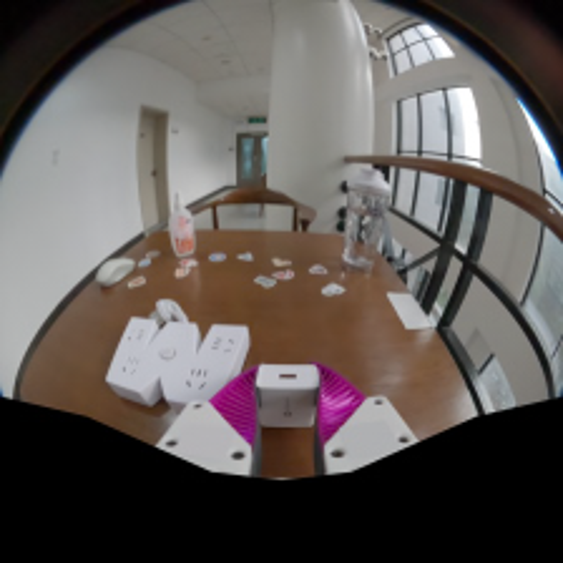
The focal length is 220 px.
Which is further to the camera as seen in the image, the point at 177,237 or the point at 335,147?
the point at 335,147

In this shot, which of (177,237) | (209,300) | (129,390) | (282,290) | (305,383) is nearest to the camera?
(305,383)

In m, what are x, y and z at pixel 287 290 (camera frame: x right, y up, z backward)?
(0.010, -0.016, -0.373)

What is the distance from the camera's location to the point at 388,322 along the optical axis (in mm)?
304

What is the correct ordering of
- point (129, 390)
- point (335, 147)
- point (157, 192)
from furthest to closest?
point (157, 192) → point (335, 147) → point (129, 390)

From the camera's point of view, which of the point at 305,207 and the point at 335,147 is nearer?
the point at 305,207

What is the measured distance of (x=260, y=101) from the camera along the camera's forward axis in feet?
13.877

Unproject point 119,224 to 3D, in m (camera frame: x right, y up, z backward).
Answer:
(-2.006, 0.690, -2.088)

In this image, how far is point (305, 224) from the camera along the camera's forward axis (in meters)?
0.806

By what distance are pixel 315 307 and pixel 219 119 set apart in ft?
22.643

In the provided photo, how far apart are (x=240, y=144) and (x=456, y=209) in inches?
290.47

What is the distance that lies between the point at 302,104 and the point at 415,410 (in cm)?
163.7

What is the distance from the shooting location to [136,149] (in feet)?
6.781

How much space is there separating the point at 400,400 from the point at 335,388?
0.464 ft

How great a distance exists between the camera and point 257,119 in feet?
18.618

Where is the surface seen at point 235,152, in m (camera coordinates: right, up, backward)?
(-1.545, 4.240, -6.238)

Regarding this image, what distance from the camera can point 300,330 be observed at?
0.954 ft

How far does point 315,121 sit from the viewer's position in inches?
45.69

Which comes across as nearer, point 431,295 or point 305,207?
point 431,295

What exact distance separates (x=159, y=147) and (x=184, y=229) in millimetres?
3630

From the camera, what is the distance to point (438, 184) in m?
3.496

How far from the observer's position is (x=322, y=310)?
1.077ft

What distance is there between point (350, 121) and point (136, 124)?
275.8 cm
